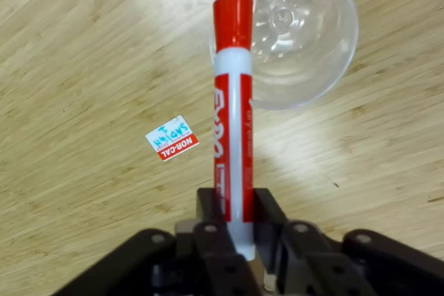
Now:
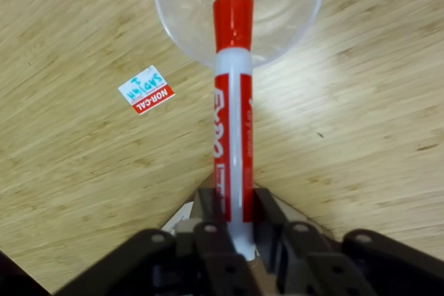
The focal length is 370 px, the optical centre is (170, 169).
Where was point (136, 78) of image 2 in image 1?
[163, 126]
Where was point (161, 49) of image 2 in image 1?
[190, 101]
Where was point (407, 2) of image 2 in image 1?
[412, 67]
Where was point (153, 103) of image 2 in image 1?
[178, 151]
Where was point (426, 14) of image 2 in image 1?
[430, 77]
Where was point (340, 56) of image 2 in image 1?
[353, 112]
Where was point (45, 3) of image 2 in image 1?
[86, 58]
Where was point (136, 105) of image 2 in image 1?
[161, 152]
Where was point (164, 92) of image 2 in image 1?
[189, 140]
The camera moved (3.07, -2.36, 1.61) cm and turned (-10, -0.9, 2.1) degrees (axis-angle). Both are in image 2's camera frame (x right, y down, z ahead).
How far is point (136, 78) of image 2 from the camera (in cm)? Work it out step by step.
Match in image 1: (163, 126)
Lens distortion: small
With the camera's turn undone = (163, 126) rotated by (10, 0.9, -2.1) degrees = (166, 59)
Disparity in x = 166 − 136 = 30 px
Pixels from centre = 166 − 170 = -4 px
Depth = (focal length × move right − pixels from centre × move ahead) ÷ disparity = (370 × 3.07 − (-4) × 1.61) ÷ 30 = (1135.9 − (-6.44)) ÷ 30 = 1142.34 ÷ 30 = 38.1 cm
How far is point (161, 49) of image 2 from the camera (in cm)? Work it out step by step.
Match in image 1: (190, 101)
Lens distortion: small
With the camera's turn undone = (190, 101) rotated by (10, 0.9, -2.1) degrees = (193, 30)
Disparity in x = 193 − 161 = 32 px
Pixels from centre = 193 − 170 = 23 px
Depth = (focal length × move right − pixels from centre × move ahead) ÷ disparity = (370 × 3.07 − 23 × 1.61) ÷ 32 = (1135.9 − 37.03) ÷ 32 = 1098.87 ÷ 32 = 34.3 cm
